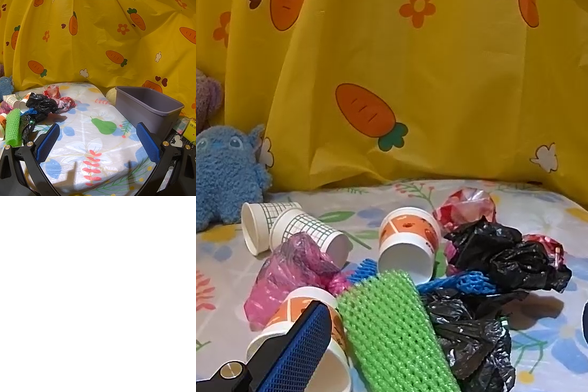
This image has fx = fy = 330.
1. Measure the straight-line distance from the tipped paper cup @ column 332, row 378 to the spot at column 421, row 212. Roughly is fine. Spell it out.
two hundred four millimetres
2. Camera distance of the yellow carrot curtain @ column 514, row 62? Roughly is fine. Spell it out.
four hundred seventy-one millimetres
3. If you measured from the camera, would the pink bag @ column 291, row 264 or the spot at column 384, row 77 be closer?
the pink bag @ column 291, row 264
4. Would you say the red wrapper @ column 466, row 206 is behind the spot at column 509, row 87, depth-wise, from the camera's view?
no
